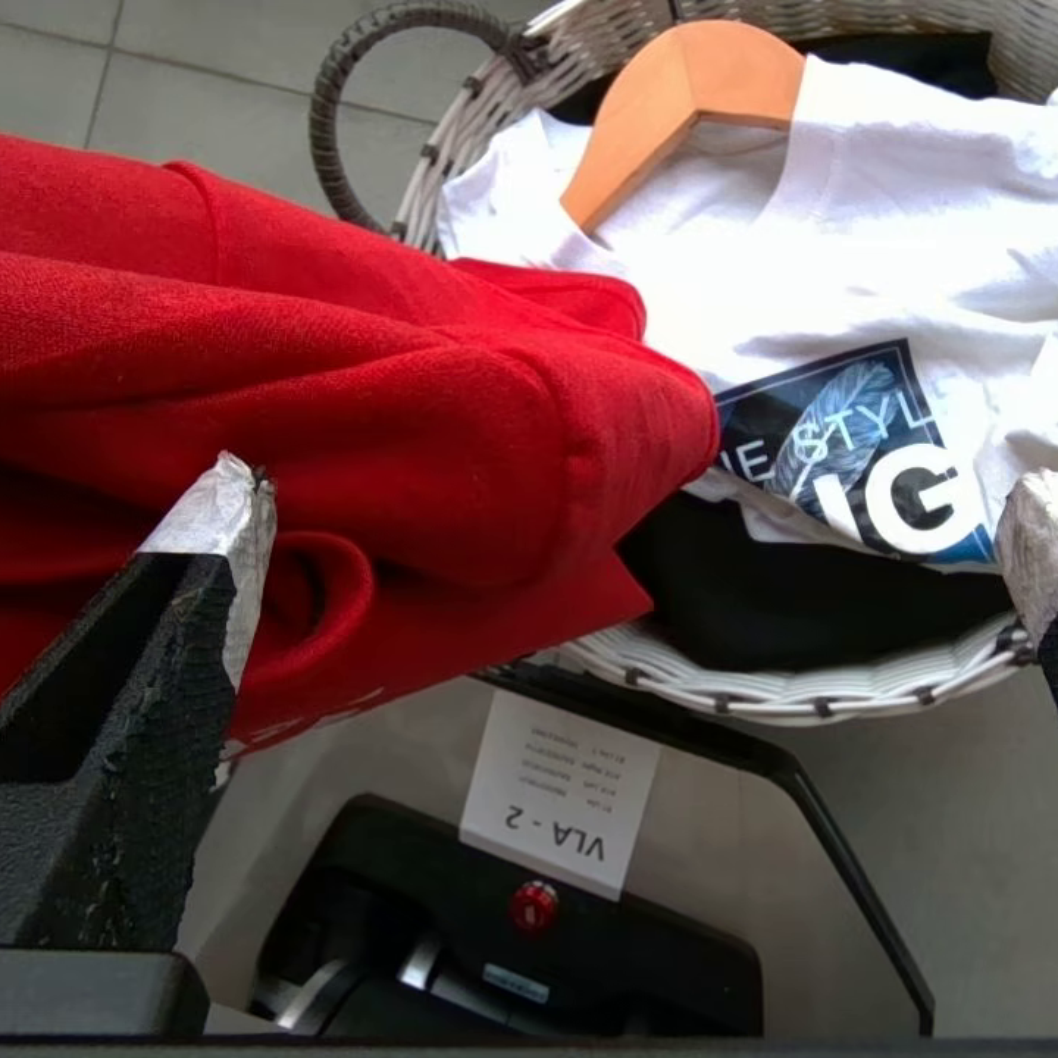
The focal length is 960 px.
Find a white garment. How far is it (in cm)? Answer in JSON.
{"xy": [988, 276], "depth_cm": 38.8}
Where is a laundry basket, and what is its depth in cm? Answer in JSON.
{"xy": [908, 678], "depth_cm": 42.9}
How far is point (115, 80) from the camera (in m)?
0.923
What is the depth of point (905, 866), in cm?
74.1
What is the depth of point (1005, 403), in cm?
39.6
